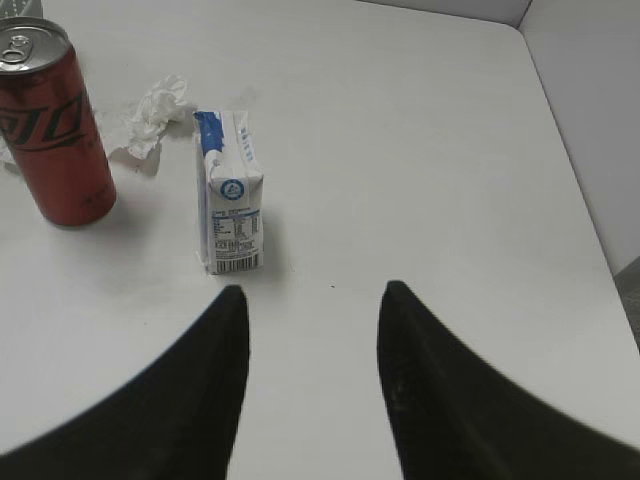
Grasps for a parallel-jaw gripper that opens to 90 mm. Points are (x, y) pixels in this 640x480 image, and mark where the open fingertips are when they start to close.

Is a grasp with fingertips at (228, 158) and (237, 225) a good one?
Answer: No

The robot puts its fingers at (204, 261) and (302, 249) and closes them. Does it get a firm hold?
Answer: No

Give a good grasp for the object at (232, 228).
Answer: [[186, 181], [269, 171]]

